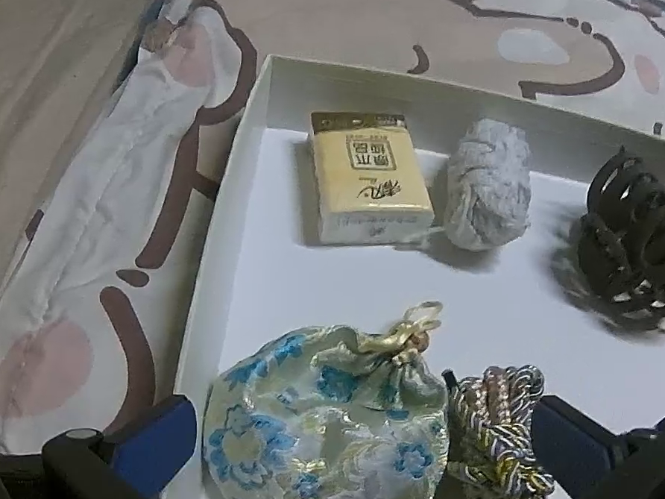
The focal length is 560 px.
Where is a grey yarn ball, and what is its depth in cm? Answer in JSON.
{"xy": [483, 183], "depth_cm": 26.0}
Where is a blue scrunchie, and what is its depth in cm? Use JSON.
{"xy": [654, 236], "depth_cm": 25.1}
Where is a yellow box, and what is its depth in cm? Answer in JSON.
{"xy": [368, 188], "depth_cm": 26.4}
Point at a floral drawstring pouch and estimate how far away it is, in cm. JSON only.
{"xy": [320, 444], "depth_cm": 18.8}
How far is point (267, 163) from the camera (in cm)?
29.6
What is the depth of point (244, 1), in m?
0.340
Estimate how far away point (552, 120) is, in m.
0.305
